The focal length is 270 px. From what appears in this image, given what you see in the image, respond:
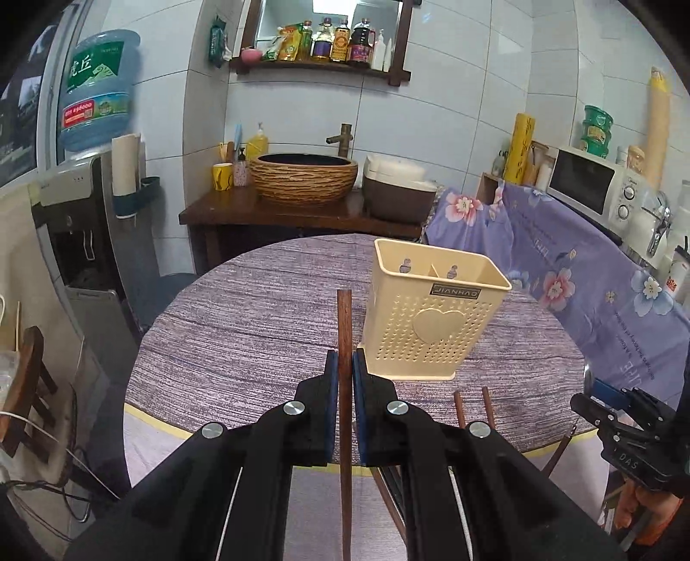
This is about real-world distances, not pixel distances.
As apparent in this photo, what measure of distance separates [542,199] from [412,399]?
3.205 ft

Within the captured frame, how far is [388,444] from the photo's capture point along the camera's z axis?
6.4 centimetres

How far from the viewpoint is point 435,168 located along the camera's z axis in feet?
3.75

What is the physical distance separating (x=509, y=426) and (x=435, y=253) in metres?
0.24

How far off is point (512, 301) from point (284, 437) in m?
0.58

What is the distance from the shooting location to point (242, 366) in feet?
0.98

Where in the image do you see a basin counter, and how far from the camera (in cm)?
(302, 211), 78.2 cm

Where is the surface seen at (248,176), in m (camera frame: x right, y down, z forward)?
(-0.393, -0.459, 0.950)

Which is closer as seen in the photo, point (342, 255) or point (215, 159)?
point (342, 255)

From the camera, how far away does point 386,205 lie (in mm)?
760

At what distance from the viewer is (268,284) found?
0.45 m

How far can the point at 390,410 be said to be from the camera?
0.07 metres

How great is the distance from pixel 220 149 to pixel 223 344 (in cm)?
99.5

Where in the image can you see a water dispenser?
(82, 207)

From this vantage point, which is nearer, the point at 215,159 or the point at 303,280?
the point at 303,280

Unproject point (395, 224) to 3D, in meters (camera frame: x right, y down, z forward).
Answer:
(0.153, -0.204, 0.796)

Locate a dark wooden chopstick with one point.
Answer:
[344, 328]

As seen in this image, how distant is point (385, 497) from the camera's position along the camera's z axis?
18.9 centimetres

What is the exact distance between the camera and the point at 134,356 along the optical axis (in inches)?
28.44

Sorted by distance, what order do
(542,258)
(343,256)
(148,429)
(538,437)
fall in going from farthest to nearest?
(542,258) > (343,256) > (538,437) > (148,429)

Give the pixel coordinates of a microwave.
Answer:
(595, 186)

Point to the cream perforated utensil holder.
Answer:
[425,328]
